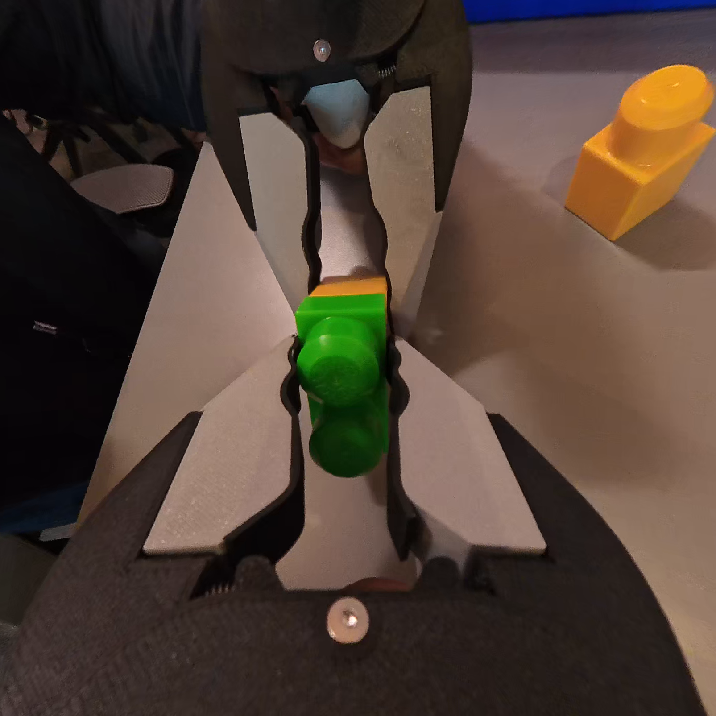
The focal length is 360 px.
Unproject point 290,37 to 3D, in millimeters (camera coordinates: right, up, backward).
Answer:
(-23, 106, -124)

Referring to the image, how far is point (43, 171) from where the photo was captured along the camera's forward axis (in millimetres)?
299

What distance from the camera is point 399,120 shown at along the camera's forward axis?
0.132m

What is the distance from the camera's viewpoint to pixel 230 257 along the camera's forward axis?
0.847ft

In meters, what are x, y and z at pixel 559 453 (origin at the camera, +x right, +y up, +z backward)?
(0.087, -0.042, -0.159)

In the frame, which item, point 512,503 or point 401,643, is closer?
point 401,643

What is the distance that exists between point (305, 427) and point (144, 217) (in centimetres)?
49.5

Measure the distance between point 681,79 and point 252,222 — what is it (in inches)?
6.38

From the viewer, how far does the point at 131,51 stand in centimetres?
26.6

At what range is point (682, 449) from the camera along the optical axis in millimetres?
146

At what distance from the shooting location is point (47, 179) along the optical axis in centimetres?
30.1

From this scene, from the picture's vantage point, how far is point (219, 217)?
275 millimetres

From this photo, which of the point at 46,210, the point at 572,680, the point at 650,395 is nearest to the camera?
the point at 572,680

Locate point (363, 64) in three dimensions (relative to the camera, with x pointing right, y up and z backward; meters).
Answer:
(0.001, 0.100, -0.128)

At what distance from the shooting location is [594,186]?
167 millimetres

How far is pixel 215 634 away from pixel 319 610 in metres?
0.014

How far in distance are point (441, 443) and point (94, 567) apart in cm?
7.0

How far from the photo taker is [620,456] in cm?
15.2

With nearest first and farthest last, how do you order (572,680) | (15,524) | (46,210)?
(572,680) < (46,210) < (15,524)

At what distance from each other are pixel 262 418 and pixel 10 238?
31.6 cm

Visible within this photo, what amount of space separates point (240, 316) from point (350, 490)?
13.5 cm

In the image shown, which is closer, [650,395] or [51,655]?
[51,655]

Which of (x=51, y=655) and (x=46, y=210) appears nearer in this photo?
(x=51, y=655)
